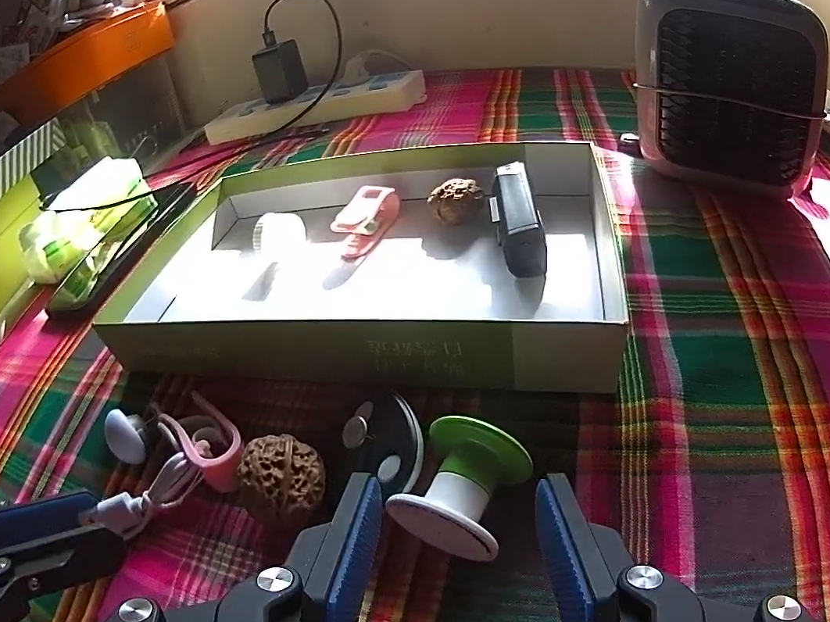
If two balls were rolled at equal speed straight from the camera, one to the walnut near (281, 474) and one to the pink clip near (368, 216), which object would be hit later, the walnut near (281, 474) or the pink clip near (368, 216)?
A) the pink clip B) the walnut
A
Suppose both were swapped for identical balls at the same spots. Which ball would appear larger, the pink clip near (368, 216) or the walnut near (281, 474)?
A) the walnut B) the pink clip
A
